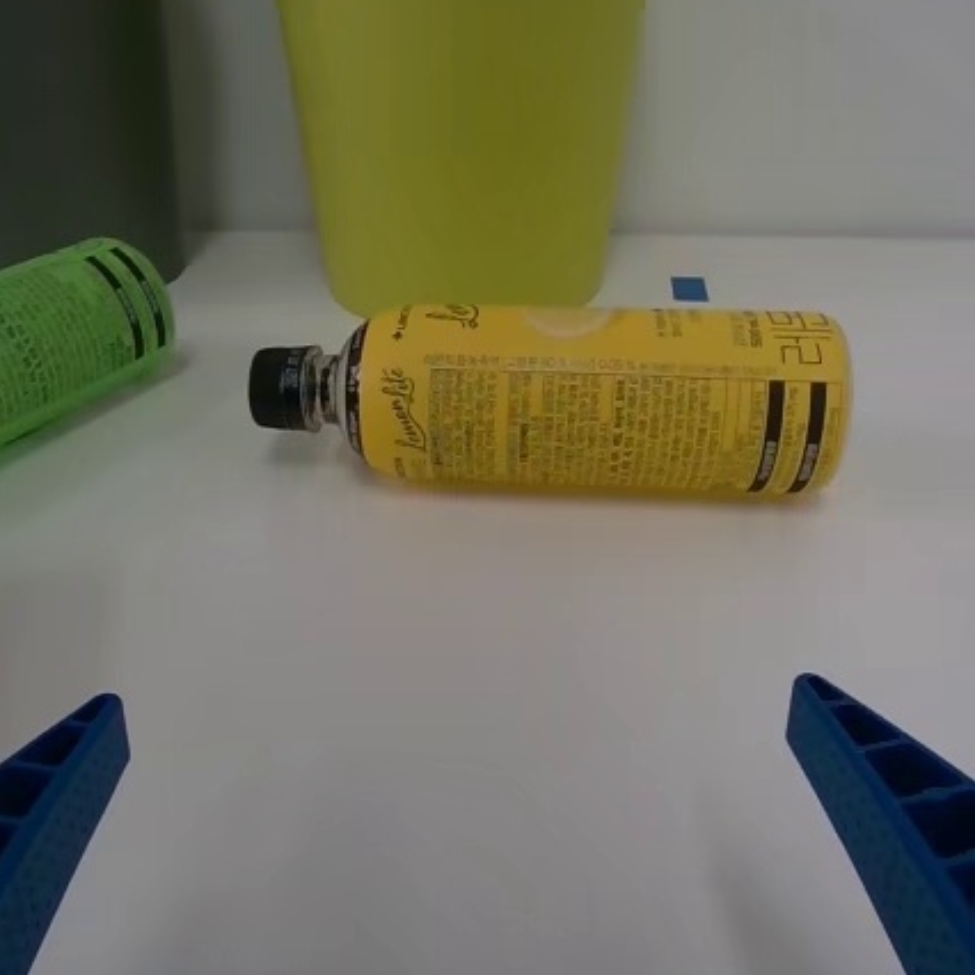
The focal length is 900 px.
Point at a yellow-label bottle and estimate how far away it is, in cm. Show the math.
Location: (603, 399)
Endpoints: (249, 391), (849, 408)
Apparent size = √((849 - 249)² + (408 - 391)²) = 600 px
Real size ≈ 20.5 cm
Depth = focal length · real size / apparent size = 900 · 20.5 / 600 = 30.8 cm
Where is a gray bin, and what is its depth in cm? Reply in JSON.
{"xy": [40, 40], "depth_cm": 42.3}
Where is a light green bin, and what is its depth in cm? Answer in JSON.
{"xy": [465, 40], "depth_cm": 38.3}
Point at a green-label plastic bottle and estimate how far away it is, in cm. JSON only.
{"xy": [24, 353], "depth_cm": 34.3}
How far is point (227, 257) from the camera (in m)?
0.579
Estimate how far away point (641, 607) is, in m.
0.275
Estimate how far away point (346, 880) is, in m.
0.199
